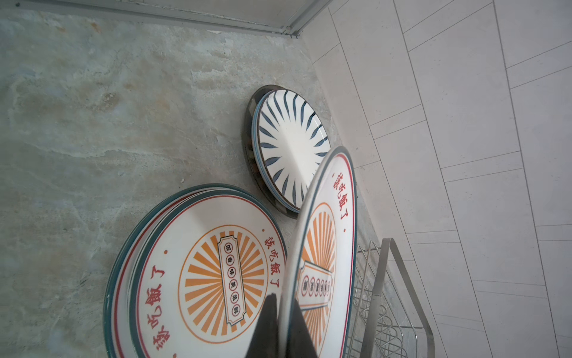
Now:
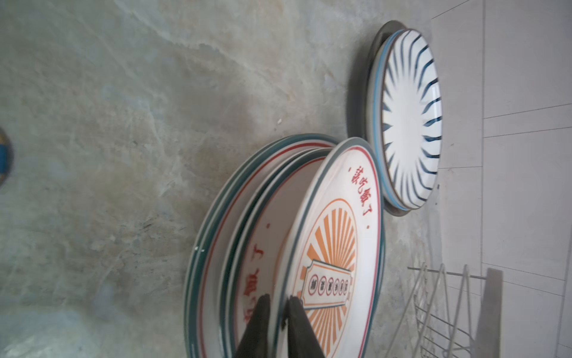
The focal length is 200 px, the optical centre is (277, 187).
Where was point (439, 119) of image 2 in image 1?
[326, 138]
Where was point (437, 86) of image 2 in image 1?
[316, 116]
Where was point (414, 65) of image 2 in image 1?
[292, 108]
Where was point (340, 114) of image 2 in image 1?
[237, 159]
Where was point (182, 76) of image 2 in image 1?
[94, 176]
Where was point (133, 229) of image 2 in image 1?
[72, 287]
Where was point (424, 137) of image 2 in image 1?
[317, 154]
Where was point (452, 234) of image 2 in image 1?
[380, 217]
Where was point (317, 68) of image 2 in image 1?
[208, 134]
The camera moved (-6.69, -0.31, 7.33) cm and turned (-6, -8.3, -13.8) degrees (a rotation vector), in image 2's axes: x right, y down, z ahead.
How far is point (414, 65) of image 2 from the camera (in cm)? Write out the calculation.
Match in image 1: (292, 108)
Lens distortion: small, but non-square pixels can throw off triangulation
Depth: about 25.9 cm
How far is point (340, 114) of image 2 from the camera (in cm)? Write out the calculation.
Match in image 1: (237, 159)
Lens distortion: small
With the camera's turn undone = (237, 159) rotated by (6, 8.3, 13.8) degrees = (276, 133)
Disparity in x = 276 - 340 = -64 px
Pixels from centre = 276 - 277 = -1 px
Depth = (focal length * move right - pixels from centre * move ahead) / disparity = (200 * (-6.69) - (-1) * 7.33) / (-64) = (-1338 - (-7.33)) / (-64) = -1330.67 / (-64) = 20.8 cm
